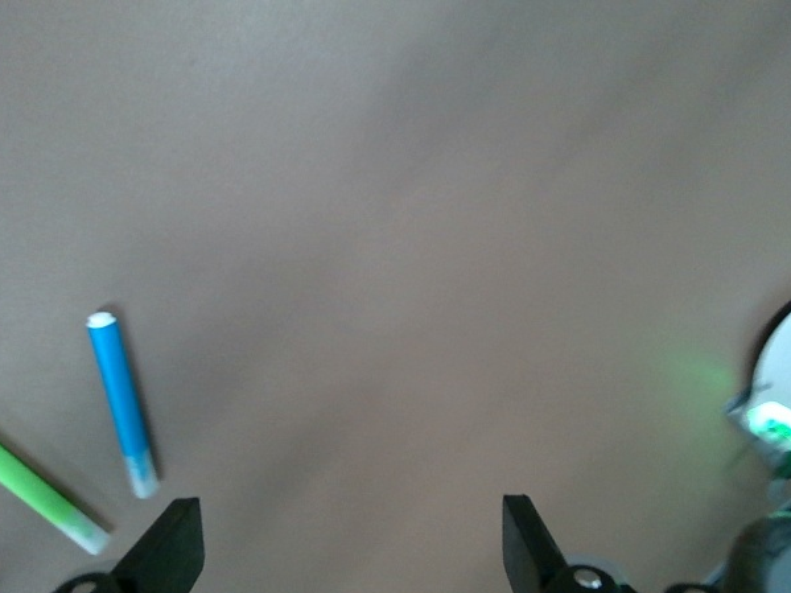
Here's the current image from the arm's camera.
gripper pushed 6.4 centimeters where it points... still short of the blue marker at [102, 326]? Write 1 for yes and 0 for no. 1
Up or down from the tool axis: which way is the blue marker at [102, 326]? Up.
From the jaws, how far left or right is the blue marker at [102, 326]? Left by 15.5 centimeters.
